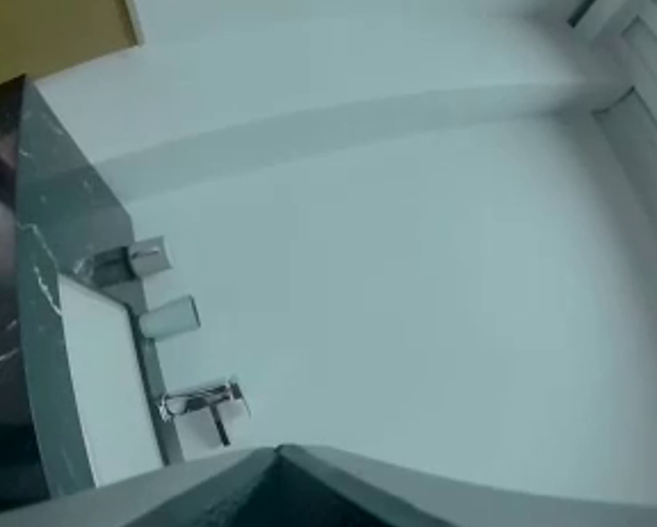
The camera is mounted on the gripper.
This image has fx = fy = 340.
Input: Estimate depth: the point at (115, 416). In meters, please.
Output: 0.449 meters
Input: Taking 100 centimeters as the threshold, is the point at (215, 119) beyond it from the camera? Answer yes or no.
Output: no
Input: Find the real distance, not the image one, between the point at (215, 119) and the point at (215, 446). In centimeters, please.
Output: 78.9 centimeters
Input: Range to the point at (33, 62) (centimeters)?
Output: 62.6 centimeters
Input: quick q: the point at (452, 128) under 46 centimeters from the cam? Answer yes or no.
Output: no
